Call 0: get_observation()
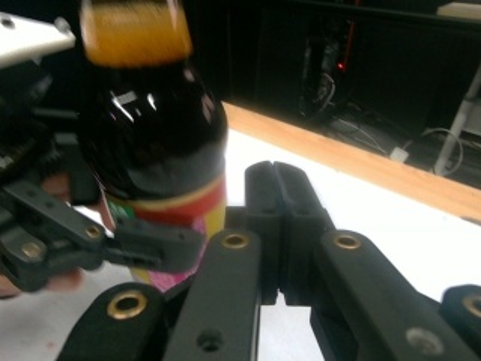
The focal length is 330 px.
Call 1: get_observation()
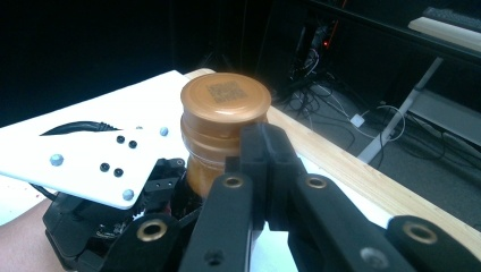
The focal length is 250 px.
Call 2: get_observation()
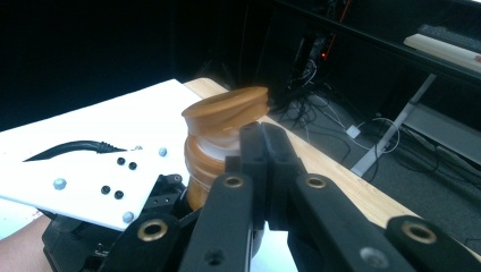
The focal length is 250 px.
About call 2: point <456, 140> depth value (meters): 1.304
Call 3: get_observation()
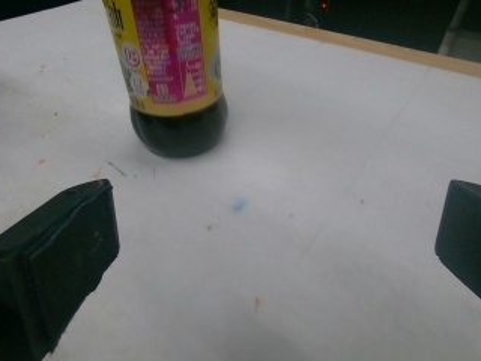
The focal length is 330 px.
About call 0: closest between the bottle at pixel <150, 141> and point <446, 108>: bottle at pixel <150, 141>
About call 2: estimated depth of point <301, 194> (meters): 0.066
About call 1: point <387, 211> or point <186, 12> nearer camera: point <387, 211>
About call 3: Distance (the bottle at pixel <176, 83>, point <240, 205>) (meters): 0.077
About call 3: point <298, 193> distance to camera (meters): 0.197
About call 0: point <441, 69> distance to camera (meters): 1.366
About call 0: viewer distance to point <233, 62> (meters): 1.366
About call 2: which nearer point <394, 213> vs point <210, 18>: point <394, 213>
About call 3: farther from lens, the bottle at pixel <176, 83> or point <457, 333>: bottle at pixel <176, 83>
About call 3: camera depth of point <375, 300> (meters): 0.147
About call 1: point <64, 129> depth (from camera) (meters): 0.146
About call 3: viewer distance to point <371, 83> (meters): 0.305
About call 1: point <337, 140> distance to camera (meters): 1.521
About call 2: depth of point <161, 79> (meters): 1.337
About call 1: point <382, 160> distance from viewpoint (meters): 1.441
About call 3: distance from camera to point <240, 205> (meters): 0.191
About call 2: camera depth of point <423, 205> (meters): 1.319
